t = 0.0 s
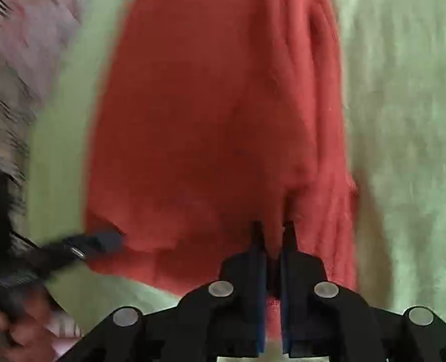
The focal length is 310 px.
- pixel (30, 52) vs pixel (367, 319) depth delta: 0.490 m
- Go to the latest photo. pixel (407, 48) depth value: 0.140 m
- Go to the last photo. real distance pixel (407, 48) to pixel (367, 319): 0.151 m
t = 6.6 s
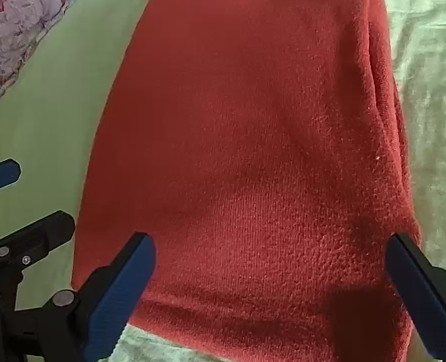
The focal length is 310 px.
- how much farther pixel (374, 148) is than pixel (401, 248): 0.044 m
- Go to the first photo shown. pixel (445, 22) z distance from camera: 0.121 m
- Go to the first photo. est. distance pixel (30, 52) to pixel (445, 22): 0.742 m
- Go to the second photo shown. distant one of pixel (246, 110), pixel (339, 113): pixel (246, 110)
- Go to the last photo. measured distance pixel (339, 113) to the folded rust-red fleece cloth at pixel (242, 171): 0.061 m
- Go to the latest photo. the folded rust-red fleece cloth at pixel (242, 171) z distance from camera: 0.165 m
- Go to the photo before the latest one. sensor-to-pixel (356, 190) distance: 0.146 m
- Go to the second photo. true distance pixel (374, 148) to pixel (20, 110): 0.515 m
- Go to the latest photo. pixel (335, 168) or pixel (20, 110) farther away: pixel (20, 110)
